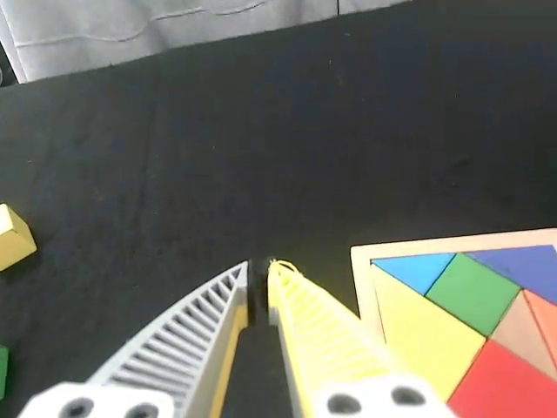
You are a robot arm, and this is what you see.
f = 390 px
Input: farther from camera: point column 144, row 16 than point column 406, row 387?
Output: Yes.
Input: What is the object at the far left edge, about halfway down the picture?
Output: It is a yellow block, partly cut off by the edge of the picture.
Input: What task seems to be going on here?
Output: Handling blocks or puzzle pieces
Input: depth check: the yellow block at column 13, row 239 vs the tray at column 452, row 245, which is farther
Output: The yellow block.
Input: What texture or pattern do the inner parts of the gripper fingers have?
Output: Rows of parallel ridges
